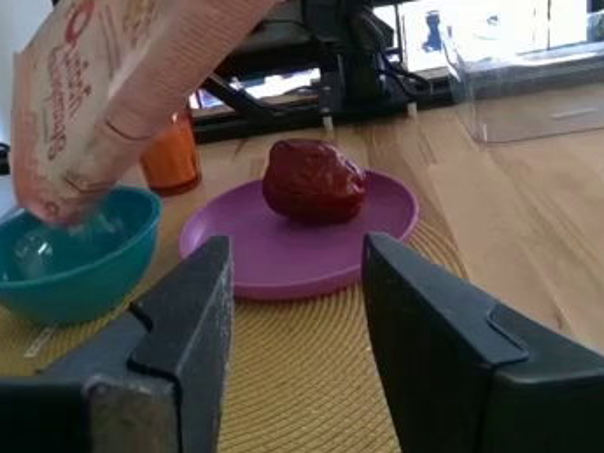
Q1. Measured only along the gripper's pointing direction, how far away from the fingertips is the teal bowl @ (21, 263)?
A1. 31.5 centimetres

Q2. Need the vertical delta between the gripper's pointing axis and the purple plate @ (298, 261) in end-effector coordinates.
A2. 17.3 centimetres down

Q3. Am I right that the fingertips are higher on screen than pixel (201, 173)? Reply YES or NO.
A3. NO

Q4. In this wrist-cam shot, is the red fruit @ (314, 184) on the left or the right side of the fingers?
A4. right

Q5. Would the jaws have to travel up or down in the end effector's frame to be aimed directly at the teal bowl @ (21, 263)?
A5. down

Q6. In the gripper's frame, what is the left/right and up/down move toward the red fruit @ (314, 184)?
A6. 4.3 centimetres right; 12.3 centimetres down

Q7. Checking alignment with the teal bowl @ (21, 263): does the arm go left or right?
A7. left

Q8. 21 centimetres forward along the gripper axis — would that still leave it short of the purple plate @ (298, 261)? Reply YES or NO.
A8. YES

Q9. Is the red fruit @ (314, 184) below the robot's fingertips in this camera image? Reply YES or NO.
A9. NO

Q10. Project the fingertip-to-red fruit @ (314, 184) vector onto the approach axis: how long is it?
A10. 32.9 centimetres

